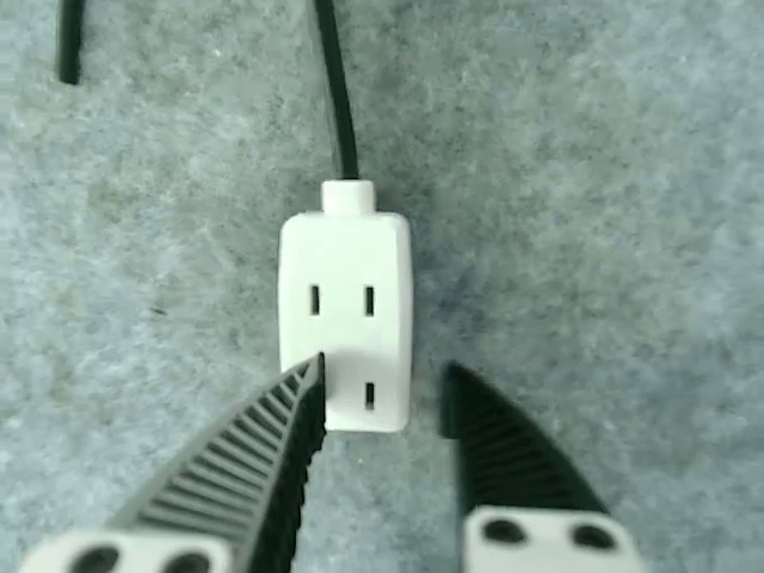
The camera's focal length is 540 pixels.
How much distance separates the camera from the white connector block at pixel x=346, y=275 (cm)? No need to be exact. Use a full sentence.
From where the picture was taken, the white connector block at pixel x=346, y=275 is about 10 centimetres away.

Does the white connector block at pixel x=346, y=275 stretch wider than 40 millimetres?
no

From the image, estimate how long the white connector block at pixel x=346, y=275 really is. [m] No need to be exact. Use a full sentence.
The longest side of the white connector block at pixel x=346, y=275 is approximately 0.05 metres.

